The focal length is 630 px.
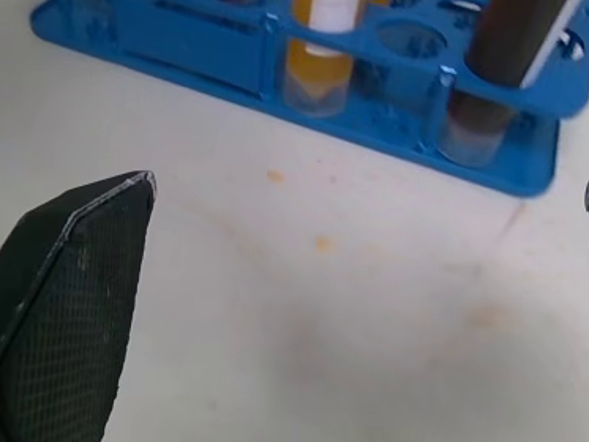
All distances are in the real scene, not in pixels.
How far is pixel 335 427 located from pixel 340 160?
0.381 ft

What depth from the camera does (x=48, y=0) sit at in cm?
30.1

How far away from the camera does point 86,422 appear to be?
76mm

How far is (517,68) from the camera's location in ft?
0.720

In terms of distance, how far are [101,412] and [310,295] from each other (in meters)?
0.137

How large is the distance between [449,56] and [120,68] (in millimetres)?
148

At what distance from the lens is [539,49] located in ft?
0.702

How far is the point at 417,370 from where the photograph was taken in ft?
0.649

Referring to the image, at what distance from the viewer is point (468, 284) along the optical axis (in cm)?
22.4

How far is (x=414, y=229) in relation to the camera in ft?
0.789

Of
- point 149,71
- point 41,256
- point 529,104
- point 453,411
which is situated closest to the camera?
point 41,256

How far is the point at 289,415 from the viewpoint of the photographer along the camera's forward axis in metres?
0.184

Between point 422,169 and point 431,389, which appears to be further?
point 422,169

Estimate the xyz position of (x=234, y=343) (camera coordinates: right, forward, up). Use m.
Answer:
(-0.019, 0.199, -0.038)

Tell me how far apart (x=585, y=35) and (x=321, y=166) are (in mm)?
126

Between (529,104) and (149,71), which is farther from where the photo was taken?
(149,71)

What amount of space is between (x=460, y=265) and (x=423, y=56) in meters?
0.085

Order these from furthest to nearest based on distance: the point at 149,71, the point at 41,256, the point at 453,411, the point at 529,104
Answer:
the point at 149,71 > the point at 529,104 > the point at 453,411 > the point at 41,256

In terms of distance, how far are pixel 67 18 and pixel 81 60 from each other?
2.5cm

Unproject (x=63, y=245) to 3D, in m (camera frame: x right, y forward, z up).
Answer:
(-0.026, 0.071, -0.003)

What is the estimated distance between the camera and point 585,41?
0.252 metres

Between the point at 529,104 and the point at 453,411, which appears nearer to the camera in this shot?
the point at 453,411

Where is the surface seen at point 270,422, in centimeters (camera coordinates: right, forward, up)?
(-0.7, 18.2, -5.7)
